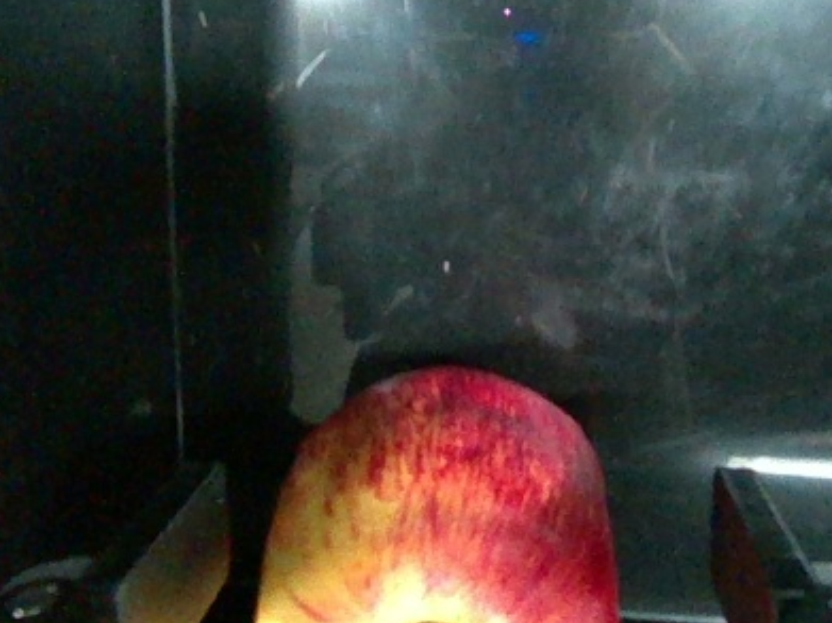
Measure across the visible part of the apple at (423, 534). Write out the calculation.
Actual size ≈ 6.2 cm
Endpoints: (271, 534), (609, 534)
Size in the image = 609 - 271 = 338 px
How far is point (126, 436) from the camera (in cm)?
17.7
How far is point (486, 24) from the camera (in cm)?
17.6
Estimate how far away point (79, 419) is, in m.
0.159
